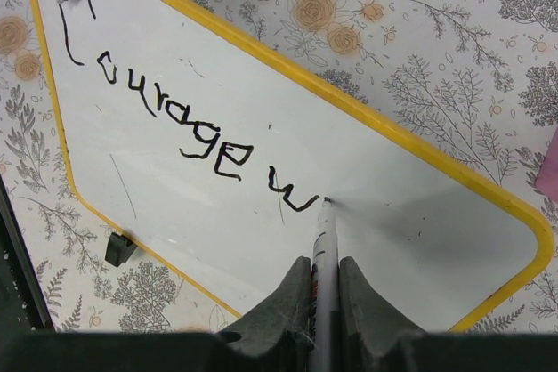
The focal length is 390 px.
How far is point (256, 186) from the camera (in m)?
0.214
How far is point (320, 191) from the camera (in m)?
0.193
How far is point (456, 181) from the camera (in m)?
0.157
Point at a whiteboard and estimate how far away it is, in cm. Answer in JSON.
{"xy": [173, 98], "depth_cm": 20.6}
